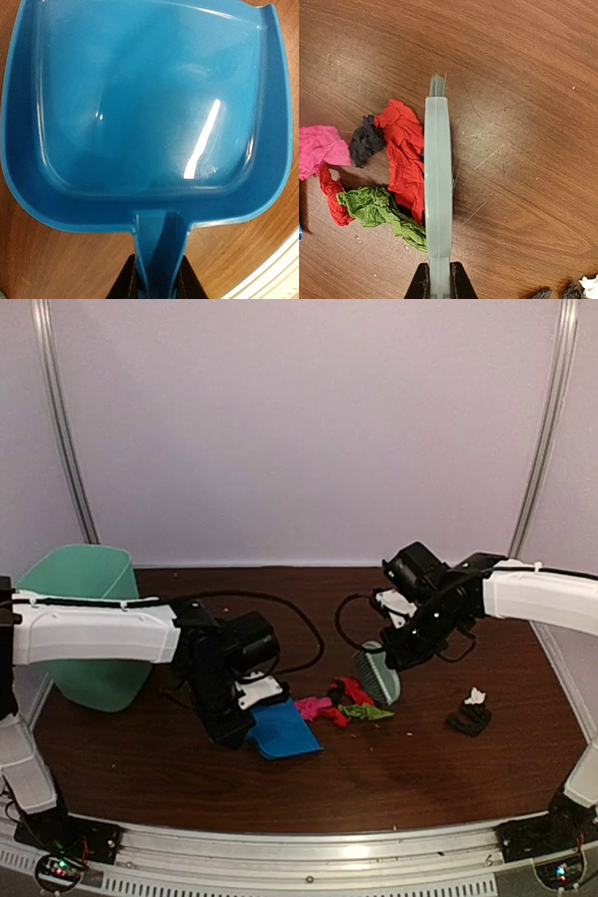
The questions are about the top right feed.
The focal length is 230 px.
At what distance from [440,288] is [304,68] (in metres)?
0.234

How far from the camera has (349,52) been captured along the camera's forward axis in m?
0.196

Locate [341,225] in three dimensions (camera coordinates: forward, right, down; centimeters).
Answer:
(19.2, -9.9, 7.1)

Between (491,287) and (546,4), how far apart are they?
0.283m

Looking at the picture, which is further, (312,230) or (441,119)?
(312,230)

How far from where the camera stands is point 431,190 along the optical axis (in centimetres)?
8.2

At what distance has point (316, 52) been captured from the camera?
0.648 feet

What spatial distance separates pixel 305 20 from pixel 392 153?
0.184 metres

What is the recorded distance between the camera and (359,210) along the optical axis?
188 millimetres

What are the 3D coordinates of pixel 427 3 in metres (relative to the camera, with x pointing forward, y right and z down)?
(0.192, -0.019, -0.139)

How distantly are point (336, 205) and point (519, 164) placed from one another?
0.535ft

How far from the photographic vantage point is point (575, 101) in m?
0.190

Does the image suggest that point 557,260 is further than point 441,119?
Yes

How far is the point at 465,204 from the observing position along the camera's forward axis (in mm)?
197

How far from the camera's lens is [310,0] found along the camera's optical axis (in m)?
0.196

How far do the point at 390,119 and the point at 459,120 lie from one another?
0.059m

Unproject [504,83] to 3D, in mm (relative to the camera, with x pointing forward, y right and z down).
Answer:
(192, 49, -57)

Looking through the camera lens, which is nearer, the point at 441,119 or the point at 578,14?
the point at 441,119

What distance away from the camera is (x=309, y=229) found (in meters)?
0.205

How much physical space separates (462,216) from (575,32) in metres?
0.207

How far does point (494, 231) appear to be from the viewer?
7.76 inches
